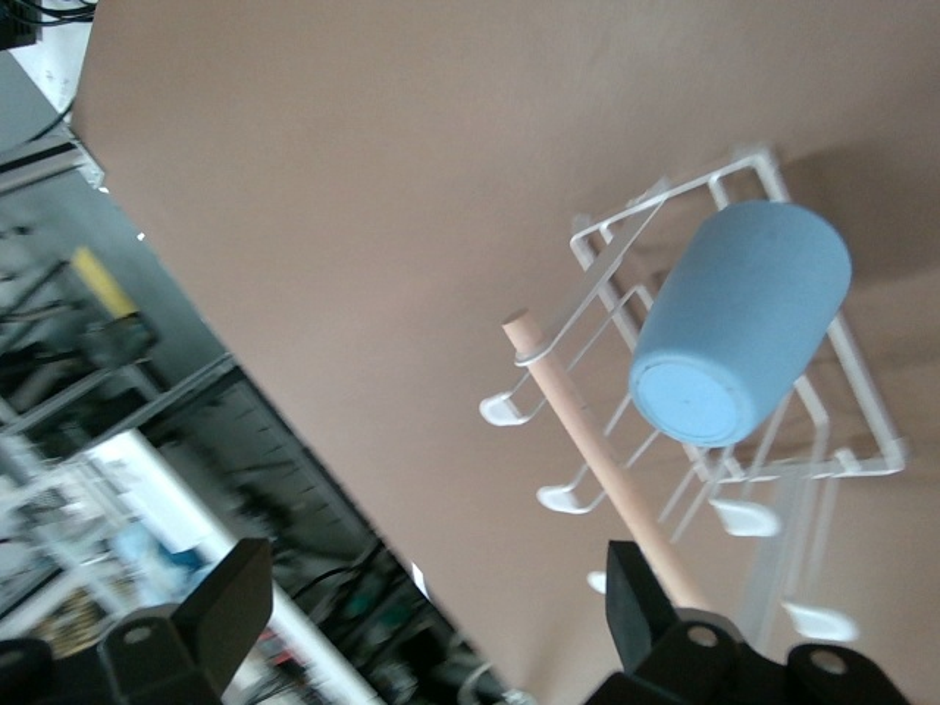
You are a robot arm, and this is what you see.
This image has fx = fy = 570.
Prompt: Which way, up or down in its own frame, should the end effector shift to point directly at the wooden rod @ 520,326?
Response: up

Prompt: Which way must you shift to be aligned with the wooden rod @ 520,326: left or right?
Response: right

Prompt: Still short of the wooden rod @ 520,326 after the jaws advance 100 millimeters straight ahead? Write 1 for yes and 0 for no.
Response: 0

